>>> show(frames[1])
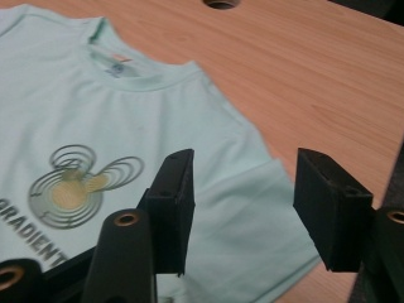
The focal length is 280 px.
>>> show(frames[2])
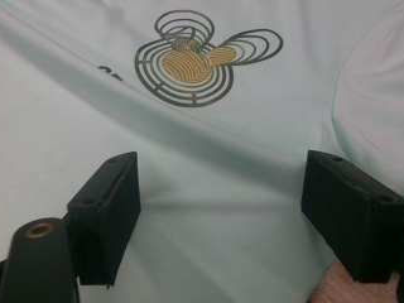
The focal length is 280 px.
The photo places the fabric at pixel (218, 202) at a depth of 9 centimetres.
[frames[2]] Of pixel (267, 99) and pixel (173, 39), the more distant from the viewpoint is pixel (173, 39).
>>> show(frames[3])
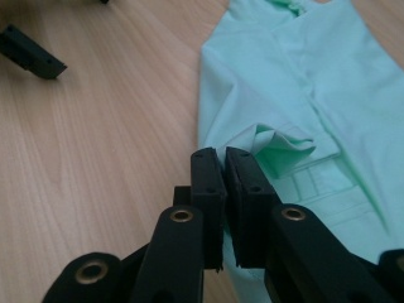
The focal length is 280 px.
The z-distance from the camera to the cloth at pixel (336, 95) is 21 centimetres.
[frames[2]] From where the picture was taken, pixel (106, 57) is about 15 centimetres away.
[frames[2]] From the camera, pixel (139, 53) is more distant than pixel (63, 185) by 5 centimetres.
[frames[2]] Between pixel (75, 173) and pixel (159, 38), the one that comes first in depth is pixel (75, 173).
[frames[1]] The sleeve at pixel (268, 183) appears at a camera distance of 20 centimetres.
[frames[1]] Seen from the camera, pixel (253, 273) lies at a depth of 17 centimetres.
